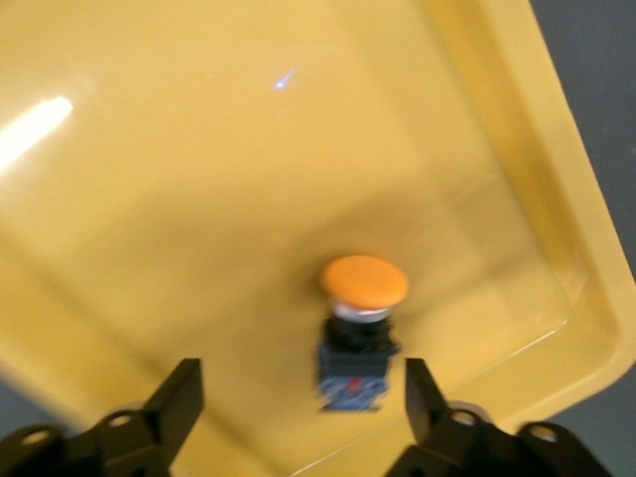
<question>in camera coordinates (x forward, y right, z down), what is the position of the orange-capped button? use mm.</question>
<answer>(173, 20, 19)</answer>
